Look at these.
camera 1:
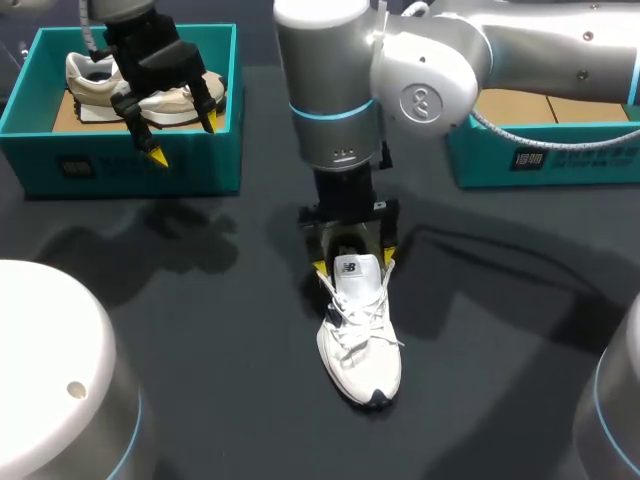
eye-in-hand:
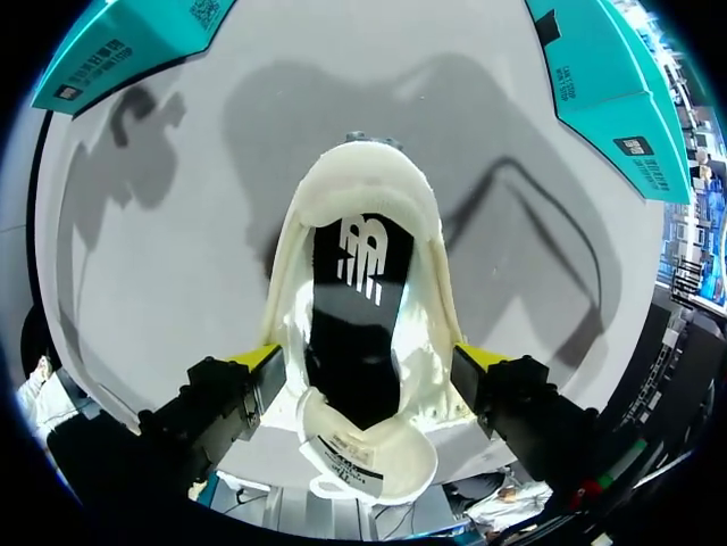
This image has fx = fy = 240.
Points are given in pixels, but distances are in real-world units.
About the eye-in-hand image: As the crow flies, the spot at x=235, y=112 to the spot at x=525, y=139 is 0.279 m.
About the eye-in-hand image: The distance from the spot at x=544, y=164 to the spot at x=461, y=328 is 0.197 m.
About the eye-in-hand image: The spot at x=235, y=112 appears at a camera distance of 0.157 m.
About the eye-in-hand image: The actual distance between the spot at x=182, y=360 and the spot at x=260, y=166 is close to 0.227 m.
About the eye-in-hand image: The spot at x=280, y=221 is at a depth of 0.182 m.
